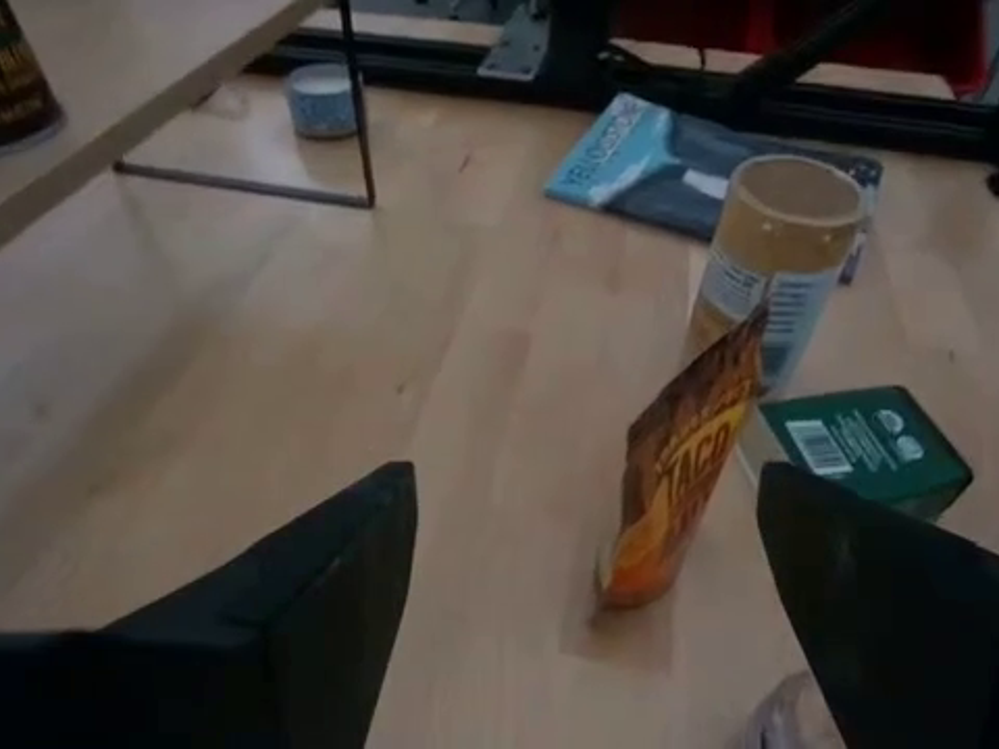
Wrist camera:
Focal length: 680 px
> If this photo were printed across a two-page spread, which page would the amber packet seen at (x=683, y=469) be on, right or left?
right
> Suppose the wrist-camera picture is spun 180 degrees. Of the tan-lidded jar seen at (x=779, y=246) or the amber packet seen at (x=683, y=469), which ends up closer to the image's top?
the amber packet
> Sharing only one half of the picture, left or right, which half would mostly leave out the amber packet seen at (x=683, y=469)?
left
